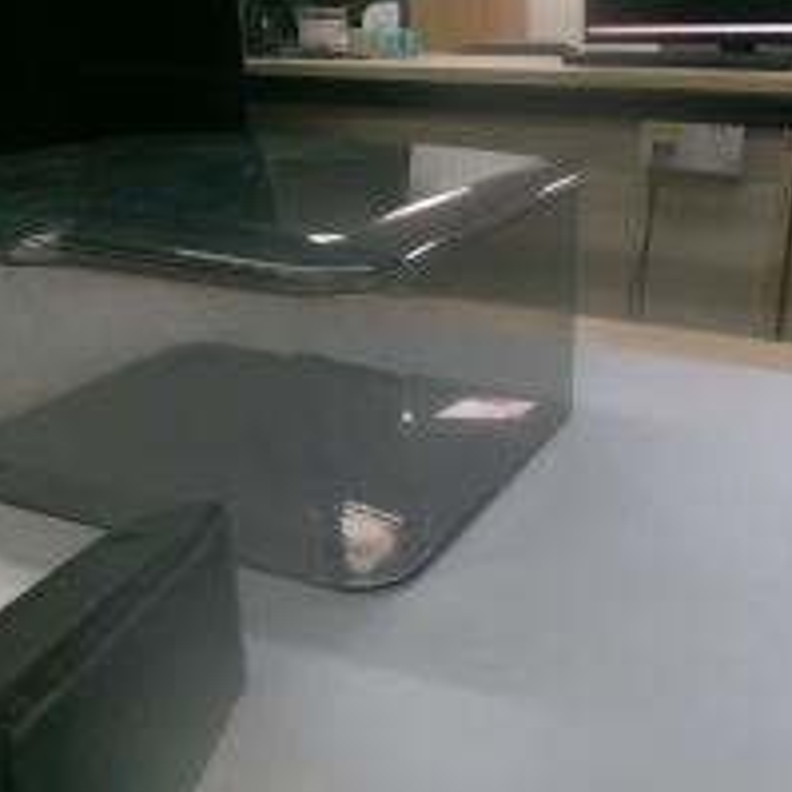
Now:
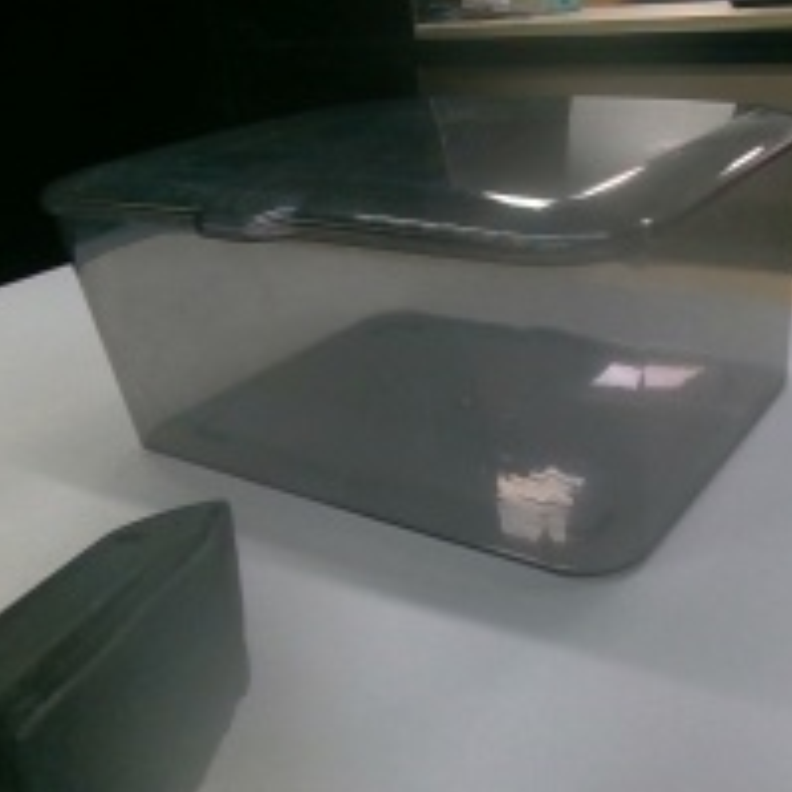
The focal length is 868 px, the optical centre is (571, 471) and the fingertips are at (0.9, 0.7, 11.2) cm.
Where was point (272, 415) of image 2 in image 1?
[51, 444]
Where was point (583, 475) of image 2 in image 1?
[357, 495]
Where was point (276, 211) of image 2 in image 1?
[45, 235]
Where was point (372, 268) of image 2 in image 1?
[146, 296]
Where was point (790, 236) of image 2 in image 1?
[570, 278]
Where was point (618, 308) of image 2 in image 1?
[387, 338]
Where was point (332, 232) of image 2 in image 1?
[106, 259]
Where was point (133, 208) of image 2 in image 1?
out of view
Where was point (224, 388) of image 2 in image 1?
out of view
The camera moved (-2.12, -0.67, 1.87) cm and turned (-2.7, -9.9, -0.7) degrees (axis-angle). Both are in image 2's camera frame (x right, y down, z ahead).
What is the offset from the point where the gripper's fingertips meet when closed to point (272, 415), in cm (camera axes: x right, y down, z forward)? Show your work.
Same point in image 1: (51, 444)
Lens distortion: small, but the shift is too small to rely on once the turn is undone
Estimated depth ~ 28.8 cm
Right of the camera = (x - centre x) * depth / focal length = (272 - 571) * 28.8 / 868 = -9.9 cm
Down from the camera = (y - centre y) * depth / focal length = (415 - 471) * 28.8 / 868 = -1.9 cm
From the fingertips = (right, down, depth) - fingertips = (-9.9, -1.9, 28.8) - (0.9, 0.7, 11.2) = (-10.8, -2.6, 17.6) cm
Between the fingers? no
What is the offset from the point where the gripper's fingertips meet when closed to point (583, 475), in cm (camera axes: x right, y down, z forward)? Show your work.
Same point in image 1: (357, 495)
Lens distortion: small
Without the rotation = (357, 495) rotated by (2.7, 9.9, 0.7) degrees = (511, 452)
Shift in x = 511 - 583 = -72 px
Pixels from centre = 511 - 571 = -60 px
Depth = (focal length * move right - pixels from centre * move ahead) / shift = (868 * (-2.12) - (-60) * 1.87) / (-72) = (-1840.16 - (-112.2)) / (-72) = -1727.96 / (-72) = 24.0 cm
Right of the camera = (x - centre x) * depth / focal length = (583 - 571) * 24.0 / 868 = 0.3 cm
Down from the camera = (y - centre y) * depth / focal length = (475 - 471) * 24.0 / 868 = 0.1 cm
From the fingertips = (right, down, depth) - fingertips = (0.3, 0.1, 24.0) - (0.9, 0.7, 11.2) = (-0.6, -0.6, 12.8) cm
Between the fingers? no
